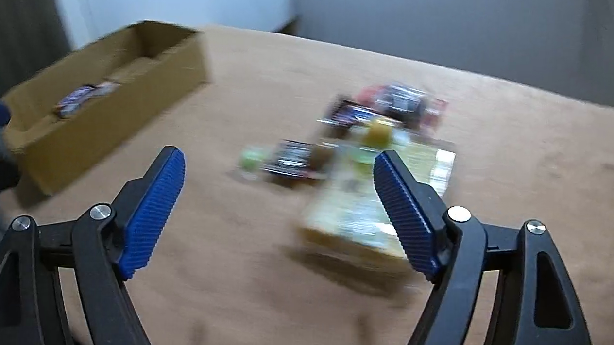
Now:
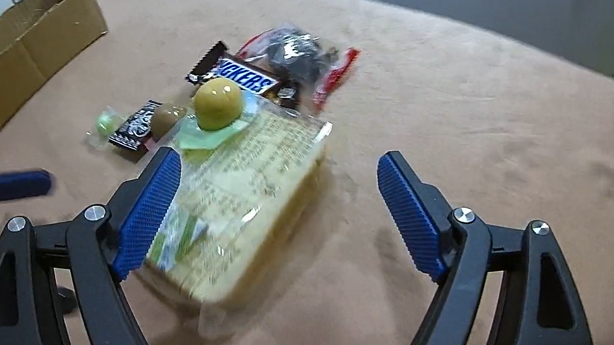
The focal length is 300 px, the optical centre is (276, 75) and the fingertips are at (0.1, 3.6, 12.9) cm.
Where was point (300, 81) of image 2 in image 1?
[412, 122]
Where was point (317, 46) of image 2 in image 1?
[422, 97]
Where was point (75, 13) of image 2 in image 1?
[191, 58]
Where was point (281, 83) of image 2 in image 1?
[404, 123]
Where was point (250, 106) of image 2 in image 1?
[398, 137]
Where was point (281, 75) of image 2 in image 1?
[399, 118]
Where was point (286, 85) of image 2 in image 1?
[406, 125]
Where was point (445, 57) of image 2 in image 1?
[498, 104]
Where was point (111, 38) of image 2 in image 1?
[220, 86]
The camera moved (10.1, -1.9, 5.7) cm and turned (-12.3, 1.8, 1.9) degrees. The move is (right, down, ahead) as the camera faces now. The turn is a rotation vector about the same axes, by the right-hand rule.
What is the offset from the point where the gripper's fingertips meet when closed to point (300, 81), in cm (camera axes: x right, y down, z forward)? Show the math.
In image 1: (412, 122)
Lens distortion: too large to triangulate
Depth by eye ~ 19.7 cm
Right of the camera = (x - centre x) * depth / focal length = (300 - 276) * 19.7 / 300 = 1.6 cm
Down from the camera = (y - centre y) * depth / focal length = (81 - 75) * 19.7 / 300 = 0.4 cm
From the fingertips = (right, down, depth) - fingertips = (1.6, 0.4, 19.7) - (0.1, 3.6, 12.9) = (1.5, -3.2, 6.8) cm
Between the fingers? no
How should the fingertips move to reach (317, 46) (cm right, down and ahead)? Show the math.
In image 1: (422, 97)
Lens distortion: too large to triangulate
Depth by eye ~ 20.3 cm
Right of the camera = (x - centre x) * depth / focal length = (317 - 276) * 20.3 / 300 = 2.8 cm
Down from the camera = (y - centre y) * depth / focal length = (46 - 75) * 20.3 / 300 = -2.0 cm
From the fingertips = (right, down, depth) - fingertips = (2.8, -2.0, 20.3) - (0.1, 3.6, 12.9) = (2.7, -5.6, 7.4) cm
Between the fingers? no
